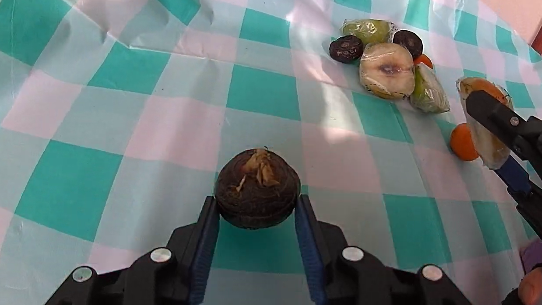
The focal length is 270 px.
**Suppose the lens is sharp at the distance of the small dark fruit at (404, 38). Is the dark round fruit at (258, 189) blurry from being behind the focus or in front of the focus? Format: JSON**
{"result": "in front of the focus"}

**To put the small dark fruit at (404, 38) at the image centre by turning the camera, should the camera turn left or right? Format: JSON**
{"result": "right"}

**A scanner reads this picture one horizontal line at a time, beginning with the bottom line. Which of the small dark fruit at (404, 38) or the dark round fruit at (258, 189) does it reach first? Format: JSON**
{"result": "the dark round fruit"}

**Making a collage where they overlap and the real depth order is kept, which of the dark round fruit at (258, 189) or the small dark fruit at (404, 38) goes behind? Format: JSON**
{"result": "the small dark fruit"}

**Of the dark round fruit at (258, 189) and the small dark fruit at (404, 38), how many sit further left in the photo than the small dark fruit at (404, 38): one or none? Format: JSON**
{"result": "one"}

